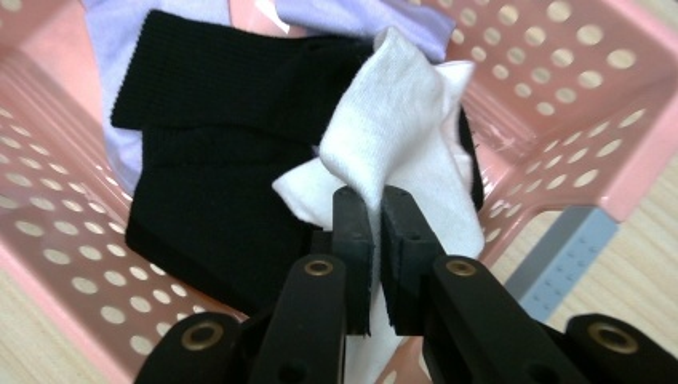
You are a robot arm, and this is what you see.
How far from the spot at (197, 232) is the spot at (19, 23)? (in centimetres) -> 16.6 cm
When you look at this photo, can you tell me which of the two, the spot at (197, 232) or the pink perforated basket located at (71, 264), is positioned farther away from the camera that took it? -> The spot at (197, 232)
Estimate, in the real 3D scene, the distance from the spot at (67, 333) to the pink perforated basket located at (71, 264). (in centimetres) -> 2.8 cm
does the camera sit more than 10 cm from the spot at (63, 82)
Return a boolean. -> True
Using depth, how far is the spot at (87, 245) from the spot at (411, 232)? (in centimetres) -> 13.6 cm
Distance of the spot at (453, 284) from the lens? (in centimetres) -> 6.6 cm
